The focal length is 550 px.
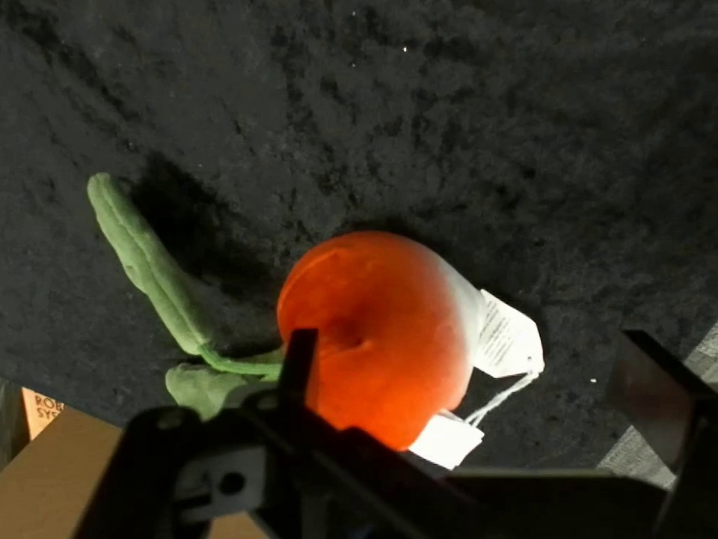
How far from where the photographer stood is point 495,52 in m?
0.197

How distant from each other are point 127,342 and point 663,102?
0.280 meters

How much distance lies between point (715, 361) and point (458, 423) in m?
1.164

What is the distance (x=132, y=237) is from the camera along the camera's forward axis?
0.708ft

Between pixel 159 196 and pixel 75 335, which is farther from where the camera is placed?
pixel 75 335

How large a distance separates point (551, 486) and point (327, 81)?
171 millimetres

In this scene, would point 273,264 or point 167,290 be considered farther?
point 273,264

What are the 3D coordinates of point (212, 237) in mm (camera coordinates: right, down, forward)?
(-70, -15, 261)

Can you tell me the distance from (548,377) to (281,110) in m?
0.169

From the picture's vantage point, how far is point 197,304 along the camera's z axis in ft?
0.715

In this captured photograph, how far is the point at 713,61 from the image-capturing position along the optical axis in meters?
0.182

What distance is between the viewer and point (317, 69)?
214 mm

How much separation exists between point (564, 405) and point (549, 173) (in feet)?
0.380

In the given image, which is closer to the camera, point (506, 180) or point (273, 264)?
point (506, 180)

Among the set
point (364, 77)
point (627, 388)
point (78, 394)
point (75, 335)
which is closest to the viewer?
point (627, 388)

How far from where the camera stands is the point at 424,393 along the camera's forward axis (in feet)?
0.616

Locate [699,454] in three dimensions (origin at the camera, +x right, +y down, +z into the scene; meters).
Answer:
(0.057, 0.031, 0.091)

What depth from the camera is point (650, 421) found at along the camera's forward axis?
0.453ft

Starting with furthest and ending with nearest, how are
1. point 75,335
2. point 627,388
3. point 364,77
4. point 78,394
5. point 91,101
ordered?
point 78,394 → point 75,335 → point 91,101 → point 364,77 → point 627,388

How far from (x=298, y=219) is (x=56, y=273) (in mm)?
144

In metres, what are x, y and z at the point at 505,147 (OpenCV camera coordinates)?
(0.056, -0.047, 0.211)

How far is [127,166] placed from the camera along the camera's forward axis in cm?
25.3

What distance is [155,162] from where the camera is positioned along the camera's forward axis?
24.9 cm
